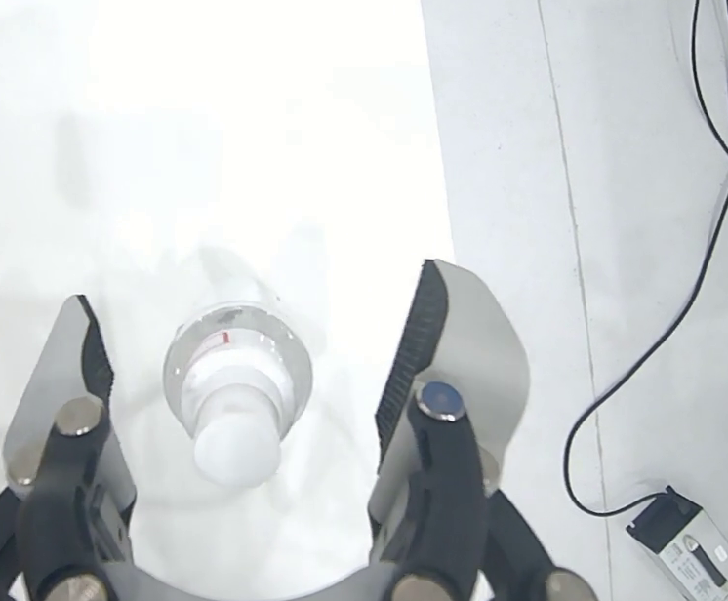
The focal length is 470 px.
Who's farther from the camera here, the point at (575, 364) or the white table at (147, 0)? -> point at (575, 364)
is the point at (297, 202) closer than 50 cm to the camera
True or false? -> True.
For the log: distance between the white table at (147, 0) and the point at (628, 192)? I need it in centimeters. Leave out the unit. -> 95.7
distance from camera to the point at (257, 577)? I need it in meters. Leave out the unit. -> 0.226
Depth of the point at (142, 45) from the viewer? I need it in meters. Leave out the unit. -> 0.170
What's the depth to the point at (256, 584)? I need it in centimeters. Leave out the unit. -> 22.7
